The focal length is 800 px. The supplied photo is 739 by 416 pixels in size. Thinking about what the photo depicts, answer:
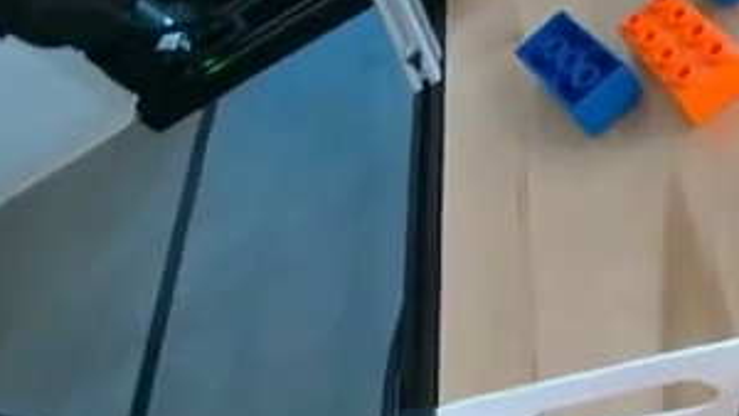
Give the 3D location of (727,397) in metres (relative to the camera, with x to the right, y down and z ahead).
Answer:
(0.097, 0.051, 0.199)

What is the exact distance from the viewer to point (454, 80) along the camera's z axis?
0.464 metres

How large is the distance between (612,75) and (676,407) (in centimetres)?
15.4

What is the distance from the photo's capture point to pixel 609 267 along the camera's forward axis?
322mm

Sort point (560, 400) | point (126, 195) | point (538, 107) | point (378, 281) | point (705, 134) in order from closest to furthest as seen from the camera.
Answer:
point (560, 400), point (705, 134), point (538, 107), point (378, 281), point (126, 195)

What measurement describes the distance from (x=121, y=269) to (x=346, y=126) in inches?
33.22

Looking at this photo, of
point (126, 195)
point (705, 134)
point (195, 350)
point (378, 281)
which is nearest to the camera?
point (705, 134)

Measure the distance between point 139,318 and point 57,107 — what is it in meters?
0.985

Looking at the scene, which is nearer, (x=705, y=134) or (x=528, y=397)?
(x=528, y=397)

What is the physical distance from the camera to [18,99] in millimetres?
2879

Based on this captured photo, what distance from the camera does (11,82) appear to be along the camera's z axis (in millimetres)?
2830

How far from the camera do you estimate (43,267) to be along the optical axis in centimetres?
282.0

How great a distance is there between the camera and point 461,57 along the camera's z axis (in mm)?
470

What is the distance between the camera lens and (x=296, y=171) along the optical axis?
7.004 feet

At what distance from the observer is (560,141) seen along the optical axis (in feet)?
1.251

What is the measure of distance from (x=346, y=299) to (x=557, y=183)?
1390 millimetres

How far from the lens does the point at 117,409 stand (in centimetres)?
208.9

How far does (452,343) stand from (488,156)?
0.105m

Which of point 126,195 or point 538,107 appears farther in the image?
point 126,195

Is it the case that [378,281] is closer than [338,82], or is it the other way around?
[378,281]

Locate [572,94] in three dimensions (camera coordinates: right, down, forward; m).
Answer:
(0.095, -0.053, 0.368)

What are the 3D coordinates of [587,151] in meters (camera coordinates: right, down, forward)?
(0.102, -0.027, 0.366)

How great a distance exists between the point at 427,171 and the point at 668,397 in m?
0.199
